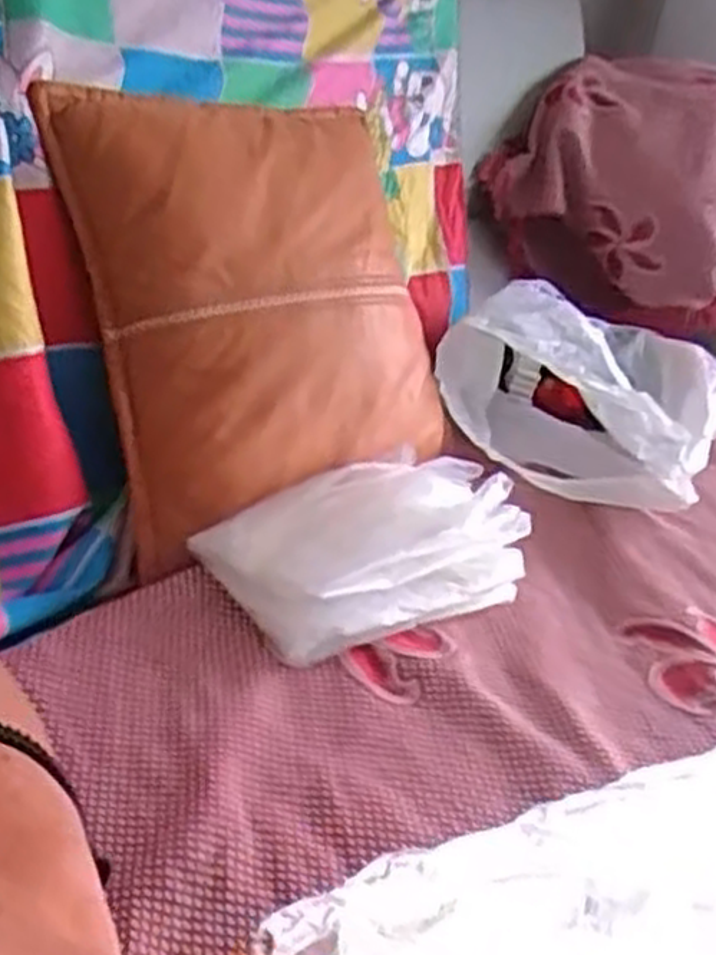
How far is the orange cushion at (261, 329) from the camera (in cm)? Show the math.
Opposite edges: (42, 81), (155, 581)
Physical span ≈ 44.4 cm
Span in the image = √((155 − 42)² + (581 − 81)²) = 513 px
Focal length ≈ 1060 px
Depth = focal length × physical span / span in the image = 1060 × 44.4 / 513 = 91.7 cm
